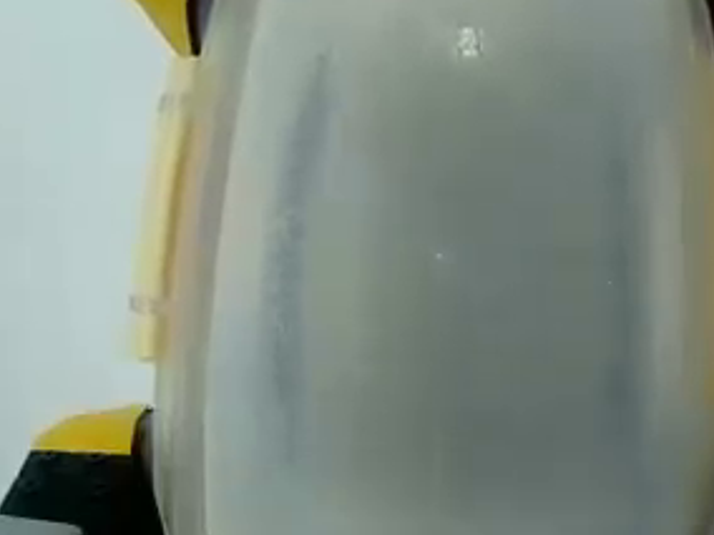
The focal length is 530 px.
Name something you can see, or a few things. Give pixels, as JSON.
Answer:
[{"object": "container", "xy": [448, 264]}]

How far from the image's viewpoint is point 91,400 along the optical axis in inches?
7.05

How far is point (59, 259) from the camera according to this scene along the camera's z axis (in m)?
0.19

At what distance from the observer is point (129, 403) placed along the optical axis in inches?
6.90

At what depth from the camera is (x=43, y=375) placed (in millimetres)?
185

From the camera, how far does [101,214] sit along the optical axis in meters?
0.18

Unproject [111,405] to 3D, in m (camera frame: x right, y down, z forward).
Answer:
(-0.091, 0.053, 0.177)

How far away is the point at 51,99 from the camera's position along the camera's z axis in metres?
0.20

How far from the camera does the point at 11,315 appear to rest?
0.19m

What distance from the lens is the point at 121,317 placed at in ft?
0.58
